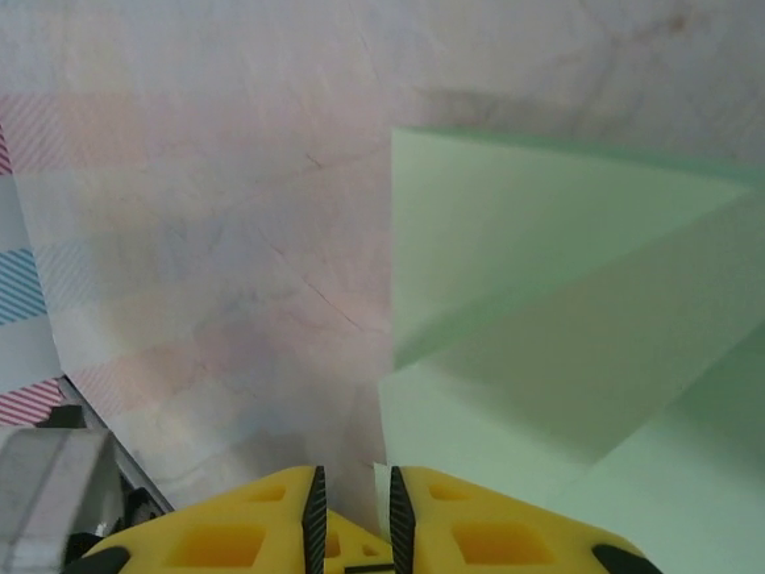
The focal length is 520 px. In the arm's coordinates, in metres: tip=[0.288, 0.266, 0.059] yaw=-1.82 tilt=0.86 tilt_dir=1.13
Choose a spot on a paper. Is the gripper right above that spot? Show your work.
Paper: pixel (566, 321)
Where the gripper would land: (502, 404)
Error right in the picture ≈ 0.013 m
Error up in the picture ≈ 0.025 m
Picture right, in the arm's axes = (cos(yaw), sin(yaw)) = (cos(-1.82), sin(-1.82)) = (-0.247, -0.969)
Picture up, in the arm's axes = (-sin(yaw), cos(yaw)) = (0.969, -0.247)
Move = error right × picture right + error up × picture up = 0.013 × (-0.247, -0.969) + 0.025 × (0.969, -0.247) = (0.021, -0.019) m
Goal = tip + move = (0.288, 0.266) + (0.021, -0.019) = (0.309, 0.247) m
Distance to move = √(0.021² + (-0.019)²) = 0.028 m
Lined up (within 0.02 m)? 0.028 ≥ 0.02, so no
